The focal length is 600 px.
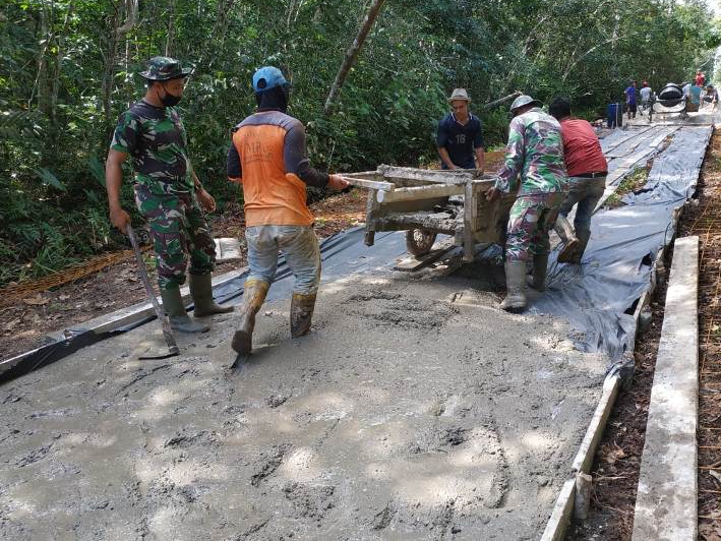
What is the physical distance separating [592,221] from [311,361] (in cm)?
463

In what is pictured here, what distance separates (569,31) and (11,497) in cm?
2519

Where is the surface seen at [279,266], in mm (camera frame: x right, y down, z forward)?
(-771, -33, 5758)

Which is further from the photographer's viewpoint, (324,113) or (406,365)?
(324,113)

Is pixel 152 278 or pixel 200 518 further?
pixel 152 278

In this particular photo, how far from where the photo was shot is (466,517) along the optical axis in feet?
7.51

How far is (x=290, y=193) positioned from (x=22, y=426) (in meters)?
1.86

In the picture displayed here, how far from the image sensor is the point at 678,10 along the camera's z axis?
3945cm

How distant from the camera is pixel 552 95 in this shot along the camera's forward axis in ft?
73.7

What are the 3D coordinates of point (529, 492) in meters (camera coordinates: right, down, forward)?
(0.69, 0.91, 2.44)

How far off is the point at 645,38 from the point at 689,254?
1059 inches

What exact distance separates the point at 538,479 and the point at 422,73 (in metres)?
10.8

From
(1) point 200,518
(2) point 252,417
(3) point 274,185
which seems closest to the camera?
(1) point 200,518

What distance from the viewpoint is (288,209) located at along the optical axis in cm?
360

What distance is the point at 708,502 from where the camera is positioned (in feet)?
8.03

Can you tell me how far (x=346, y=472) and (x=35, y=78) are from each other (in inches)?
249

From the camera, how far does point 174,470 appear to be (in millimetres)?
2619

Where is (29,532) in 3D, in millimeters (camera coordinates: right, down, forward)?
(-1228, 974, 2262)

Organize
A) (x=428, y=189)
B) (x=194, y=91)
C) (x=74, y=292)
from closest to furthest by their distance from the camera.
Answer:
(x=428, y=189), (x=74, y=292), (x=194, y=91)

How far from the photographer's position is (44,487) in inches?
99.6

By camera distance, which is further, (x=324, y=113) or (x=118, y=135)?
(x=324, y=113)

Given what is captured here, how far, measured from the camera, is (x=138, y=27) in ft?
25.7

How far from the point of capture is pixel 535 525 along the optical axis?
2246 mm
